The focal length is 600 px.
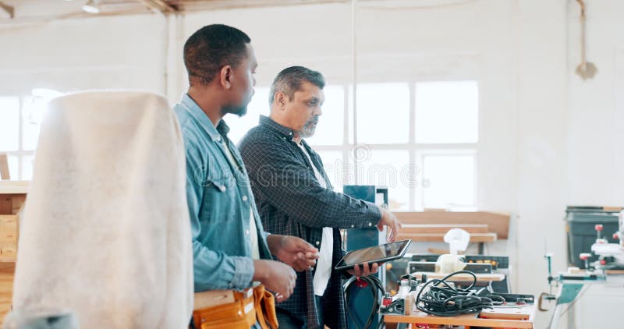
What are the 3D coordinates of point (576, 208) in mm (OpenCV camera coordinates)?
(2020, 336, 4566)

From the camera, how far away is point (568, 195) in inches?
198

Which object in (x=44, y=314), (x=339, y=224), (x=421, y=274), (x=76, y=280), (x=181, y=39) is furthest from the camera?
(x=181, y=39)

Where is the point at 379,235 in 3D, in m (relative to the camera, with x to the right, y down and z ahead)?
(0.32, 0.34, 2.82)

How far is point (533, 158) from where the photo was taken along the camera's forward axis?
16.5ft

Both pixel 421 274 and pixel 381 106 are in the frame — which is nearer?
pixel 421 274

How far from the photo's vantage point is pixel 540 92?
500 centimetres

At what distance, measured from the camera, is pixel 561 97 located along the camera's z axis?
4.96 metres

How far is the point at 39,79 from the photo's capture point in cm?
611

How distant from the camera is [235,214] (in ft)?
4.45

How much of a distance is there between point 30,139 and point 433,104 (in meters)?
4.09

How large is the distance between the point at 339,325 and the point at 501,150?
11.3 feet

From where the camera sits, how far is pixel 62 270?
910mm

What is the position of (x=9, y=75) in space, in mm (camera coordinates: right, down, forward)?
(-3130, -925, 6199)

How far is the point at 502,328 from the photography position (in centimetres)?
225

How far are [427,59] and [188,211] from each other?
455cm

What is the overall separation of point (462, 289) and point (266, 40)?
365 cm

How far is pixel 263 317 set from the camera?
4.70ft

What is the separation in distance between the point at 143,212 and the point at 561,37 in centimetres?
482

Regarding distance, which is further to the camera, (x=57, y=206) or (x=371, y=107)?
(x=371, y=107)

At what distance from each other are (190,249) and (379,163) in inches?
181

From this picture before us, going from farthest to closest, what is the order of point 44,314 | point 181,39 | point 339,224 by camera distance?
point 181,39
point 339,224
point 44,314

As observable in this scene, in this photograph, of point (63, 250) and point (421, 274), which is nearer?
point (63, 250)
